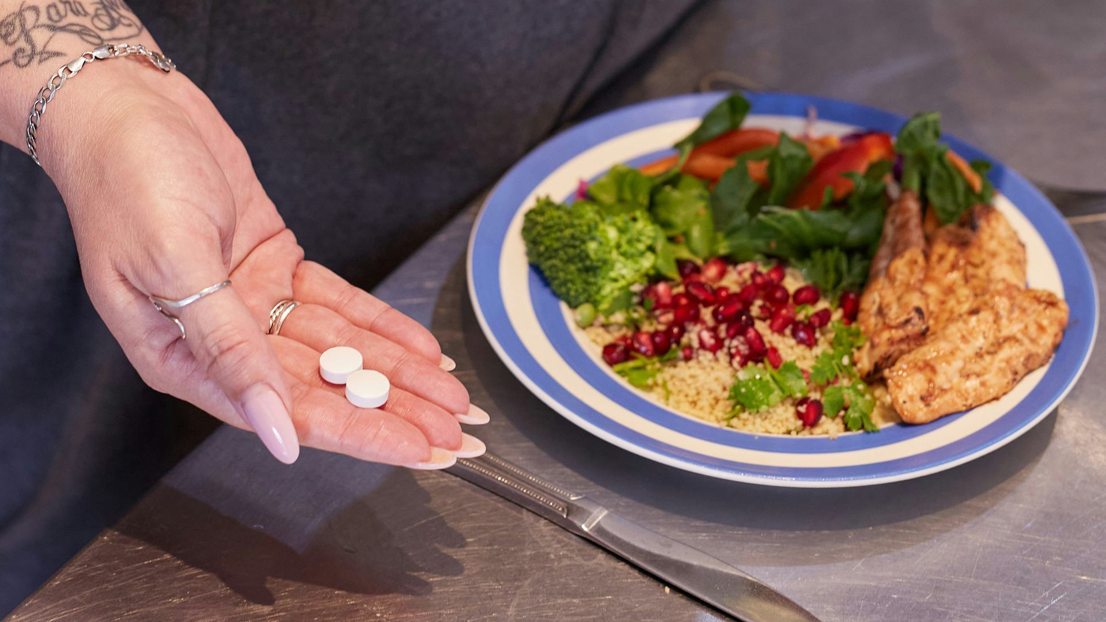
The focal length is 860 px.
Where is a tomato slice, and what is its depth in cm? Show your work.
Position in the image: (839, 166)
Edge pixels: (788, 206), (889, 135)
Span in pixels = √((889 − 788)² + (206 − 135)²) = 123 px
Physical span ≈ 6.0 cm
Depth = focal length × physical span ÷ span in pixels = 860 × 6.0 ÷ 123 = 42.0 cm
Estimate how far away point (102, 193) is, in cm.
27.2
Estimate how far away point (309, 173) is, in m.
0.44
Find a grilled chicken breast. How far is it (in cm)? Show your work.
Position in the image: (894, 290)
Edge pixels: (876, 376), (909, 190)
Span in pixels = √((909 − 876)² + (376 − 190)²) = 189 px
Physical span ≈ 7.8 cm
Depth = focal length × physical span ÷ span in pixels = 860 × 7.8 ÷ 189 = 35.5 cm
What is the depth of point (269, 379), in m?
0.24
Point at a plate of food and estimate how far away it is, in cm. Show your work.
Position in the image: (782, 288)
Edge pixels: (468, 257), (1096, 323)
Span in pixels = √((1096 − 468)² + (323 − 257)²) = 631 px
Physical span ≈ 26.8 cm
Depth = focal length × physical span ÷ span in pixels = 860 × 26.8 ÷ 631 = 36.5 cm
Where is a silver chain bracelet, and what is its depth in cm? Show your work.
Position in the image: (73, 71)
Edge pixels: (27, 121), (141, 44)
Span in pixels = √((141 − 27)² + (121 − 44)²) = 138 px
Physical span ≈ 4.7 cm
Depth = focal length × physical span ÷ span in pixels = 860 × 4.7 ÷ 138 = 29.3 cm
